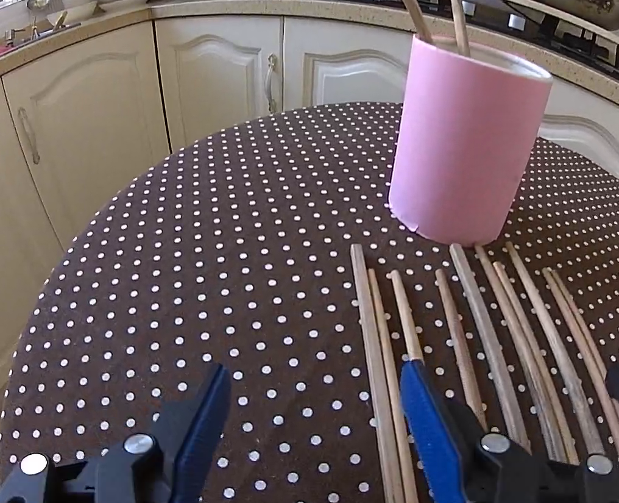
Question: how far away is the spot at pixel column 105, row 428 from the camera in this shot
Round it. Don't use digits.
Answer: Twelve centimetres.

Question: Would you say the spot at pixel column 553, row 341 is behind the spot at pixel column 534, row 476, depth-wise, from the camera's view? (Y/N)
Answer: Y.

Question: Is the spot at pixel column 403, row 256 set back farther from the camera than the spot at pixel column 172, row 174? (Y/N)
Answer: N.

